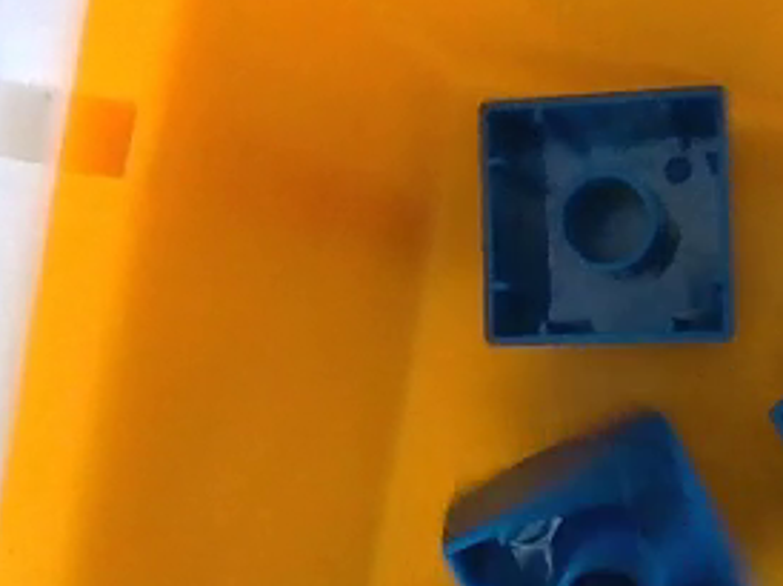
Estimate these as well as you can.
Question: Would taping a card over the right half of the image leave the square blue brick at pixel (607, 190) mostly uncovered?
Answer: no

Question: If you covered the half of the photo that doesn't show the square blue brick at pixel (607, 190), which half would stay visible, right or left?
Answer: right

